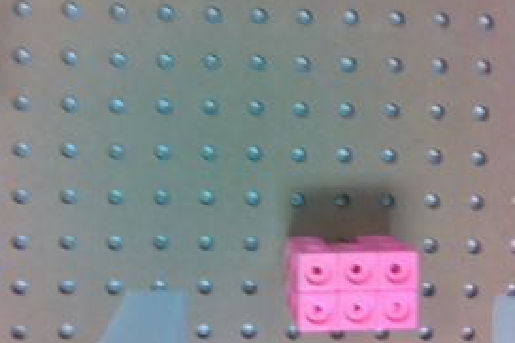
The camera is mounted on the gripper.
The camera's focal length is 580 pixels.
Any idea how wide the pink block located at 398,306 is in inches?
0.7
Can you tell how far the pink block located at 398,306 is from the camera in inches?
11.5
